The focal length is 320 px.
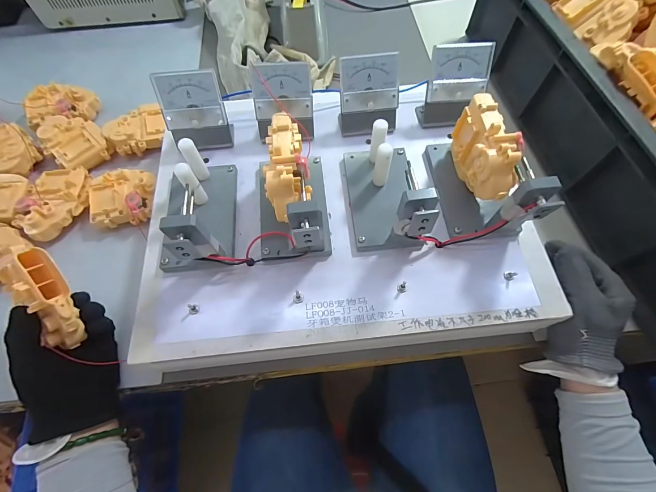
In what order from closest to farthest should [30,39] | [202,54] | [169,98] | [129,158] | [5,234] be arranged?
[169,98] < [5,234] < [129,158] < [202,54] < [30,39]

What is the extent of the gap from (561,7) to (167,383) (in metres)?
0.65

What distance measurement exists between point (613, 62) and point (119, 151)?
61.1cm

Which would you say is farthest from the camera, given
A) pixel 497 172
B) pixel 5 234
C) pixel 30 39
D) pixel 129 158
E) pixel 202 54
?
pixel 30 39

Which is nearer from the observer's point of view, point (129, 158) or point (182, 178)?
point (182, 178)

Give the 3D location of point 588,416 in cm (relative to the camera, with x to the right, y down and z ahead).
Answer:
(23.6, 15.5, 28.8)

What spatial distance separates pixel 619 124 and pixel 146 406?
892mm

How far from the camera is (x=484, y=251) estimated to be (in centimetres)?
31.3

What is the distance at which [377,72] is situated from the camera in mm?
345

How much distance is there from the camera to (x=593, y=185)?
0.37 m

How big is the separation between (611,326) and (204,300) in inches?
14.58

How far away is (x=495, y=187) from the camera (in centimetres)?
27.8

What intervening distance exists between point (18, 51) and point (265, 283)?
77.0cm

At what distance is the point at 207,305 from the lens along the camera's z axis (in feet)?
0.98

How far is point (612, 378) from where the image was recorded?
11.23 inches

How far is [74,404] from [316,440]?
32.1cm

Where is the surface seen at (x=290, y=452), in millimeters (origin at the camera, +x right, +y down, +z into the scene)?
(-52, 289, 446)

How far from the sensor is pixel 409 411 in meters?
0.45

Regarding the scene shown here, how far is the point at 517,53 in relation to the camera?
17.78 inches

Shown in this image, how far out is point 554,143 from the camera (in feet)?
1.37

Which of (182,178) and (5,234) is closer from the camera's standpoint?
(182,178)

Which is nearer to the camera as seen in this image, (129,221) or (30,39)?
(129,221)

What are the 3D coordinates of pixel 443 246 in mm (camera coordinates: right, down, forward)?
(115, 1, 317)
